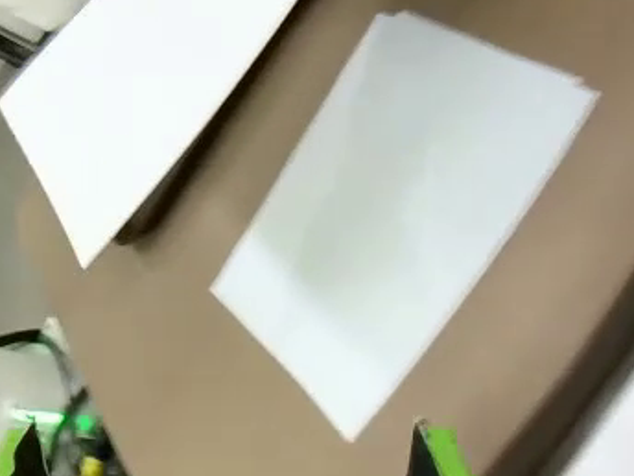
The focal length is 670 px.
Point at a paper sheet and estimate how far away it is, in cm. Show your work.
Location: (439, 131)
Edges: (288, 369), (494, 48)
Size in pixels = sqrt((494 - 288)**2 + (369 - 48)**2) = 381 px
Actual size ~ 29.5 cm
Depth = focal length * actual size / size in pixels = 670 * 29.5 / 381 = 51.9 cm
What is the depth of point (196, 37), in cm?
36.7
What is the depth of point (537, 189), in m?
0.403
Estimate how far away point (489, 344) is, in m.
0.396
